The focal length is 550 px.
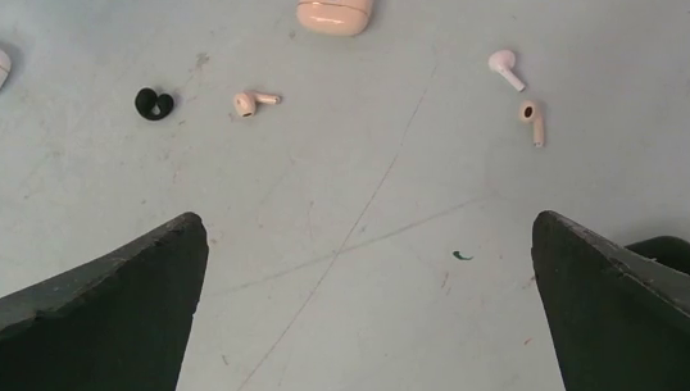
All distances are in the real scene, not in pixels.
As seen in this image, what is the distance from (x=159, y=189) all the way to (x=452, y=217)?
20.3 centimetres

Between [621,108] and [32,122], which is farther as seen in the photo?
[32,122]

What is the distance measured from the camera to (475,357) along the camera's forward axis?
1.086 ft

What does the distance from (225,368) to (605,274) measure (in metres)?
0.294

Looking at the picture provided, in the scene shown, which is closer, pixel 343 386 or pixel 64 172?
pixel 343 386

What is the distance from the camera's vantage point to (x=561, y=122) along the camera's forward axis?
36.1cm

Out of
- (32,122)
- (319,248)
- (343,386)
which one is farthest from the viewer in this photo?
(32,122)

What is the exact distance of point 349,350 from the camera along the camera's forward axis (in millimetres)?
344

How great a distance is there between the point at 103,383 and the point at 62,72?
40.1cm

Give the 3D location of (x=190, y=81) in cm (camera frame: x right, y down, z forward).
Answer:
(-11.5, -8.6, 41.3)

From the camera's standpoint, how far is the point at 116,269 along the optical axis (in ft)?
0.346

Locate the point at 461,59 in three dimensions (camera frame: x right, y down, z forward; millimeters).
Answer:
(83, -97, 384)

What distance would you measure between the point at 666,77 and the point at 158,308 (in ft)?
1.194

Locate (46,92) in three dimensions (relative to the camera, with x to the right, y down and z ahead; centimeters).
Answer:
(-23.0, -8.0, 42.9)

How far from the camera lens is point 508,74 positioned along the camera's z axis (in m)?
0.368

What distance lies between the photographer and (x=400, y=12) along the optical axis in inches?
15.83

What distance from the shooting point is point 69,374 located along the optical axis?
0.287ft

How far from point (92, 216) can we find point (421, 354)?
243mm

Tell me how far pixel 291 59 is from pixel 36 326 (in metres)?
0.345

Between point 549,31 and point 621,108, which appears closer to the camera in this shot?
point 621,108

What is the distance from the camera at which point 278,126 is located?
0.391 metres

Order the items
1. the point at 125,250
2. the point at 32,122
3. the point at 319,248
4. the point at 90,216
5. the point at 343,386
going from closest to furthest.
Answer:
the point at 125,250 → the point at 343,386 → the point at 319,248 → the point at 90,216 → the point at 32,122

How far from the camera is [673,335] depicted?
7.9 cm
